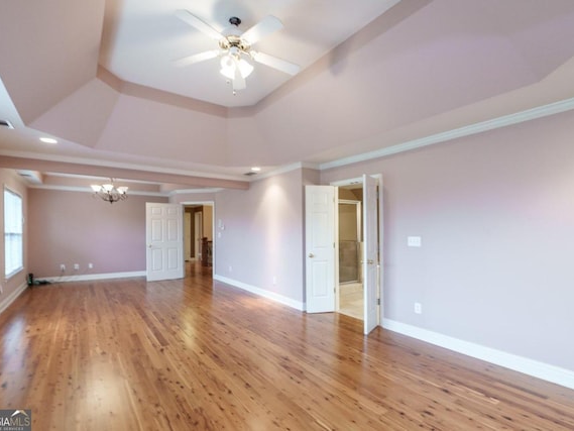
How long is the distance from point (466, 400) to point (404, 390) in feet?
1.58

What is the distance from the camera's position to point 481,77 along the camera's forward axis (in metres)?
2.47

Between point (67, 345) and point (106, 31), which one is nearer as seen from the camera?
point (106, 31)

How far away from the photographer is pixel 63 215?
7.70 metres

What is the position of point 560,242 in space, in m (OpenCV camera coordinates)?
(2.51, 0.25, 2.73)

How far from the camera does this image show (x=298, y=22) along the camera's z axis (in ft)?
8.33

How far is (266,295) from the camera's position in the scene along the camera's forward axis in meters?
6.01

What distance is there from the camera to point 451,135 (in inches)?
136

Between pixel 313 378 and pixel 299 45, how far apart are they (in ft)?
10.3

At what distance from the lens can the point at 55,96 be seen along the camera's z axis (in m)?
2.93

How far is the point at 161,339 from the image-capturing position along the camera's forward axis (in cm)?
381

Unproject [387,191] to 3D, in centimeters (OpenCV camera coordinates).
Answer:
(141, -34, 418)

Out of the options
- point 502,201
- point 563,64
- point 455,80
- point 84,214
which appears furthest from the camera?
point 84,214

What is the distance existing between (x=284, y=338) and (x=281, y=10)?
3.53 metres

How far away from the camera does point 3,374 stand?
2.90 m

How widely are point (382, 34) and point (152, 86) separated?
2.67 metres

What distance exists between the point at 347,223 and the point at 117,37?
609cm

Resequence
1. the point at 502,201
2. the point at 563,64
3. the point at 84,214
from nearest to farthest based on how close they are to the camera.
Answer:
the point at 563,64 → the point at 502,201 → the point at 84,214

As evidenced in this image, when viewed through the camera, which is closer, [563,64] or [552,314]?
[563,64]

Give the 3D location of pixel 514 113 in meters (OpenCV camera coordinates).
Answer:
(2.24, -1.00, 2.93)

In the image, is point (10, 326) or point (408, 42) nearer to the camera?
point (408, 42)

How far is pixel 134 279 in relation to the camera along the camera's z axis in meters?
8.11

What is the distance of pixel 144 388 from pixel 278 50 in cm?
336
